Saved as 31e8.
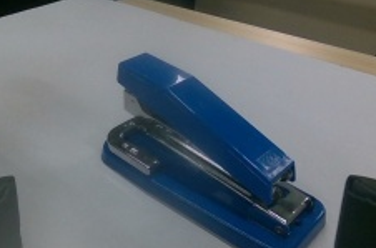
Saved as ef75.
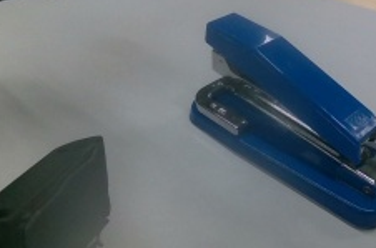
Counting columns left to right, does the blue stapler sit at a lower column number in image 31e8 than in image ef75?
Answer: Yes.
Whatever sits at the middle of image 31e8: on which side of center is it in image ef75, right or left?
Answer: Right.
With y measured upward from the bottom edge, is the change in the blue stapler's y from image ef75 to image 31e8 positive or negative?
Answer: Negative.
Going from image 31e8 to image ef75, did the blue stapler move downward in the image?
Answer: No.
